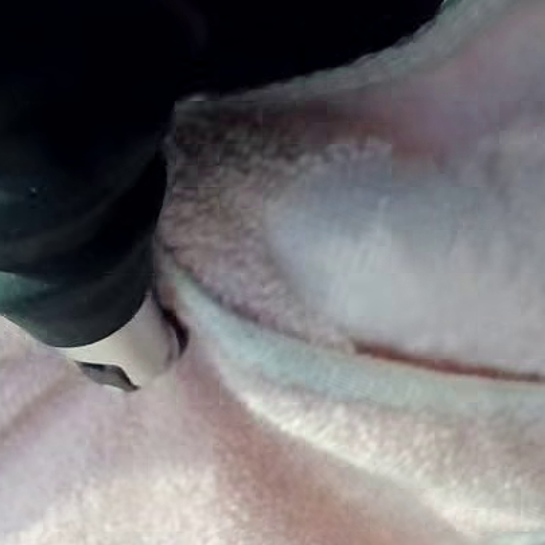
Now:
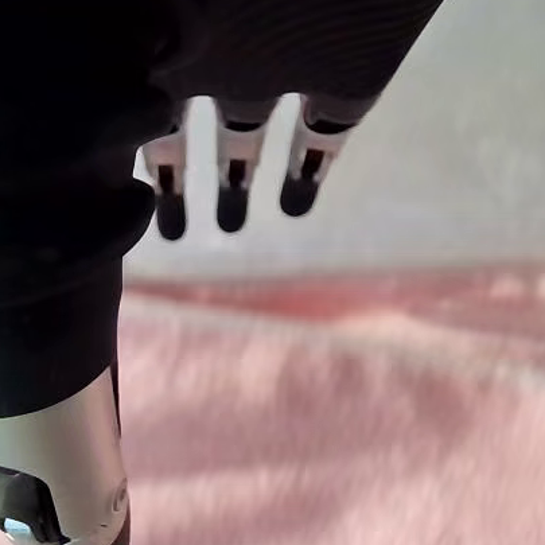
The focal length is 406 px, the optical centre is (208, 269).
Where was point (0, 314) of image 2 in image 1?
on the gripper
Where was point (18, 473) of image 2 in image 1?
on the gripper
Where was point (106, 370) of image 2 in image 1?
on the gripper
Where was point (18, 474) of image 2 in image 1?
on the gripper
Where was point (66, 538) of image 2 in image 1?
on the gripper
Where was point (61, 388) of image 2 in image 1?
on the gripper
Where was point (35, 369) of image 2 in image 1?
on the gripper
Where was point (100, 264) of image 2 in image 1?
on the gripper
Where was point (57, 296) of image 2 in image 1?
on the gripper
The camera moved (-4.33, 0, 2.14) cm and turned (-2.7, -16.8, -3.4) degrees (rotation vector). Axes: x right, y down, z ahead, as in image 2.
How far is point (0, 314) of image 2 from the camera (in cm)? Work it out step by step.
In image 1: it moves with the camera, so can't triangulate
Estimated depth ≈ 5.9 cm
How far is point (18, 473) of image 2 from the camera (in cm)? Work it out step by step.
In image 1: it moves with the camera, so can't triangulate
Estimated depth ≈ 7.7 cm
